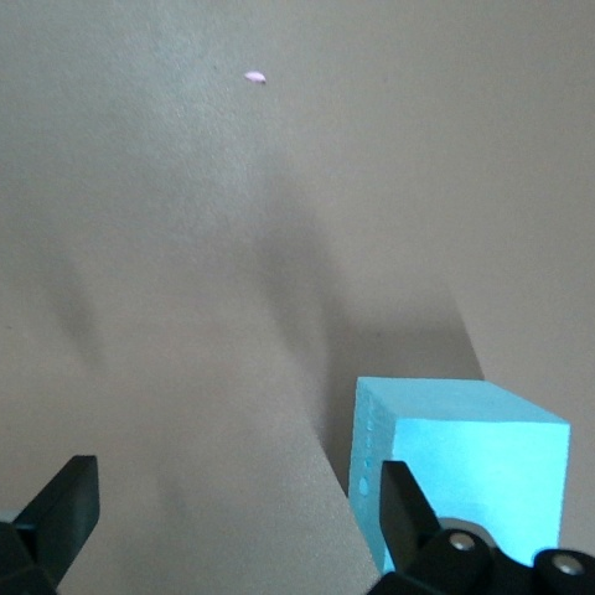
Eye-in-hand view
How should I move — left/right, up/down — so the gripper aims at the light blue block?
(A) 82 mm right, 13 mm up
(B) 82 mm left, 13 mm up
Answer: A
